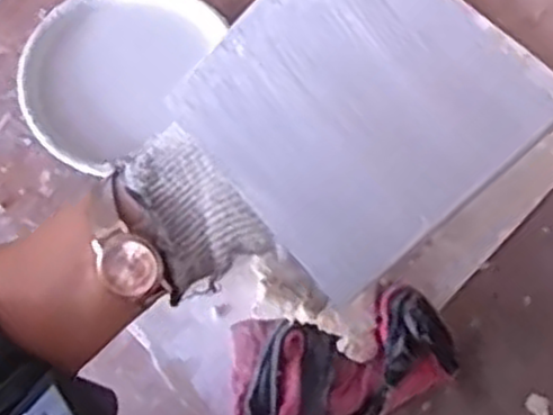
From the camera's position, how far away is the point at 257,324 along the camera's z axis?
0.635 meters

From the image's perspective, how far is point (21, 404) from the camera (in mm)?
340

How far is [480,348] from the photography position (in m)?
0.663

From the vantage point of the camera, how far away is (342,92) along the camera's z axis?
13.06 inches

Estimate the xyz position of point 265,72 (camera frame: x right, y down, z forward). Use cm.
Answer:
(-0.4, -5.3, 33.8)

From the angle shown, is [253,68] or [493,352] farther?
[493,352]

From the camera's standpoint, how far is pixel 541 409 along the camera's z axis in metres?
0.634

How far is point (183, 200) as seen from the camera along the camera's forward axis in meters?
0.350

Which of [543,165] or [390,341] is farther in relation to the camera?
[543,165]

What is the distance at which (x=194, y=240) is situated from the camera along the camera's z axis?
35.0cm

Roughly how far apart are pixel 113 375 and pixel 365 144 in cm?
37.9

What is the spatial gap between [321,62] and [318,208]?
0.056 meters

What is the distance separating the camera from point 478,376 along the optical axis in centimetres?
65.6

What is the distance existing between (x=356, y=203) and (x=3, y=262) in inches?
6.00

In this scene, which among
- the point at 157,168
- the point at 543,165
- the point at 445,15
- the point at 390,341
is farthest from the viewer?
the point at 543,165

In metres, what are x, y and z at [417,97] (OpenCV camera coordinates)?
(0.052, -0.041, 0.324)

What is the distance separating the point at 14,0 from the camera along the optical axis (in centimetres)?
76.0

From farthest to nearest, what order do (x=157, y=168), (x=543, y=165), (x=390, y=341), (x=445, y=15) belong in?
(x=543, y=165) → (x=390, y=341) → (x=157, y=168) → (x=445, y=15)

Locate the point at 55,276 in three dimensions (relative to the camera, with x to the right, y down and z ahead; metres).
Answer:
(-0.091, 0.028, 0.353)

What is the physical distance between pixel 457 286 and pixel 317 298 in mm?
126

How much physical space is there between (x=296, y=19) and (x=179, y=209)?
3.50 inches

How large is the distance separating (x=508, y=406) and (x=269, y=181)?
0.384 meters

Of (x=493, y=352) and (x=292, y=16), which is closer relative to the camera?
(x=292, y=16)
